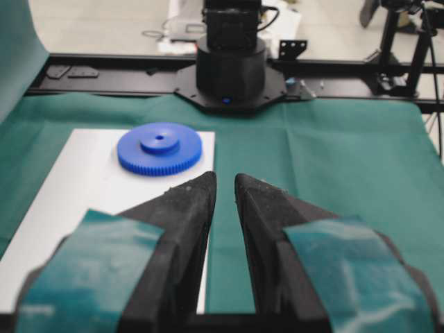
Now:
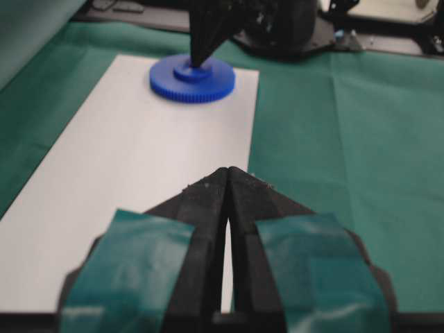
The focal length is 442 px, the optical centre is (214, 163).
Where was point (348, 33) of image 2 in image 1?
[298, 82]
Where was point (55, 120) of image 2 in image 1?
[14, 209]
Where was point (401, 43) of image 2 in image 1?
[350, 85]
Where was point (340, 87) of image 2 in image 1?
[295, 139]
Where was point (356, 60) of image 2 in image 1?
[307, 108]
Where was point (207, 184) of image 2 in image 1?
on the gripper
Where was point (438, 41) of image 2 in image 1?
[385, 79]
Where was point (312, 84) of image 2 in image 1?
[267, 139]
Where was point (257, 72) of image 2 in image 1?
[213, 133]
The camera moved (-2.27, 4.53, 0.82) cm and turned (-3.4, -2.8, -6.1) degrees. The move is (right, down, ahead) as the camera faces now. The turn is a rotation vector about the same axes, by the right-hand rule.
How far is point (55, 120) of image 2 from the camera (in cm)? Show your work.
Same point in image 1: (14, 209)
Lens distortion: small
Corrected for the turn = (14, 209) rotated by (3.4, 2.8, 6.1) degrees = (38, 162)
Disparity in y = 162 - 120 = 42 px
Pixels from centre = 162 - 163 = -1 px
Depth = (focal length × move down - pixels from centre × move ahead) / disparity = (442 × 4.53 - (-1) × 0.82) / 42 = (2002.26 - (-0.82)) / 42 = 2003.08 / 42 = 47.7 cm
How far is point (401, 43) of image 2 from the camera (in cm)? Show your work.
Same point in image 1: (350, 85)
Lens distortion: small
Corrected for the turn = (350, 85) rotated by (3.4, 2.8, 6.1) degrees = (385, 73)
Disparity in y = 73 - 43 = 30 px
Pixels from centre = 73 - 163 = -90 px
Depth = (focal length × move down - pixels from centre × move ahead) / disparity = (442 × 4.53 - (-90) × 0.82) / 30 = (2002.26 - (-73.8)) / 30 = 2076.06 / 30 = 69.2 cm
